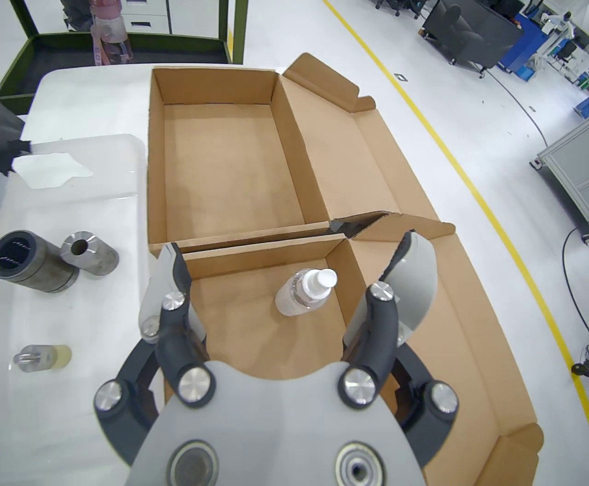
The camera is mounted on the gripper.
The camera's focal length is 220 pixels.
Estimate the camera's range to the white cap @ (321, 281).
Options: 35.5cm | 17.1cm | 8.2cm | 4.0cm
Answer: 17.1cm
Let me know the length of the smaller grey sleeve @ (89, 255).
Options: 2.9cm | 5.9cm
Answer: 5.9cm
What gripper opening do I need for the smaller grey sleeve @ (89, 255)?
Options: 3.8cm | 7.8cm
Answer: 3.8cm
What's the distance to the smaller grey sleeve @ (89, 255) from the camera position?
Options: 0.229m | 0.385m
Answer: 0.229m
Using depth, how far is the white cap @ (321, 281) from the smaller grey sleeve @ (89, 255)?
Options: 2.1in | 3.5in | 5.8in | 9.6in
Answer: 9.6in
